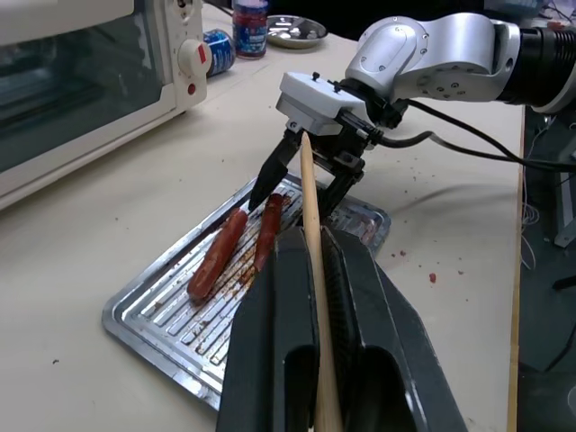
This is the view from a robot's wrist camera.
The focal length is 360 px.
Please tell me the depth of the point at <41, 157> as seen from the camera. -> around 0.295 m
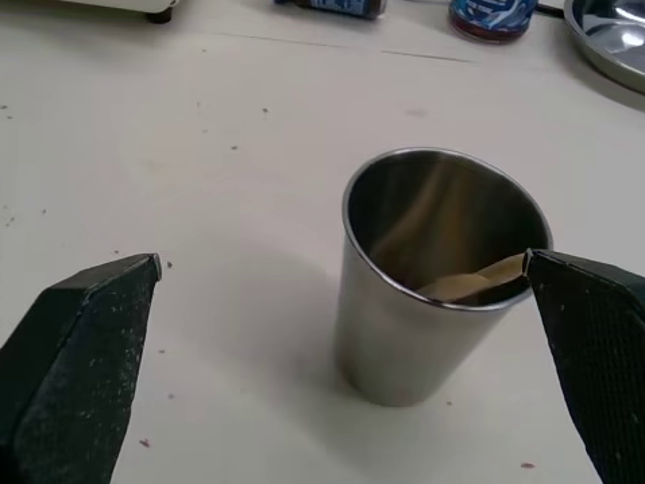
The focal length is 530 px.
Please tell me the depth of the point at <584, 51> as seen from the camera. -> around 0.379 m
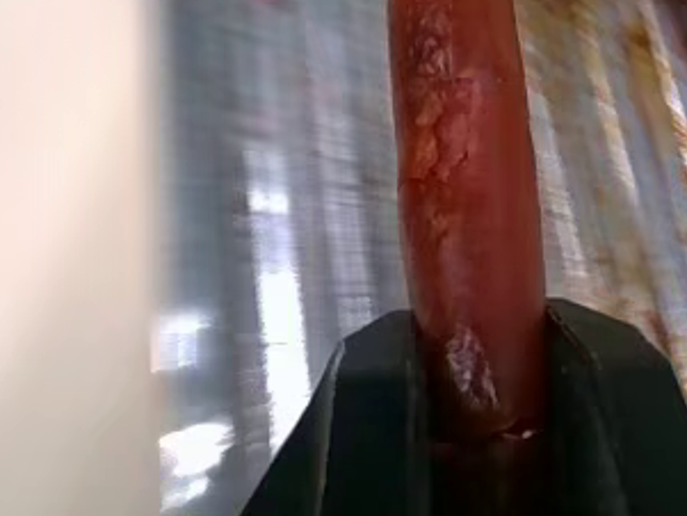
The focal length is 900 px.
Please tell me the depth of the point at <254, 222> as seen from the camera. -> around 0.164 m
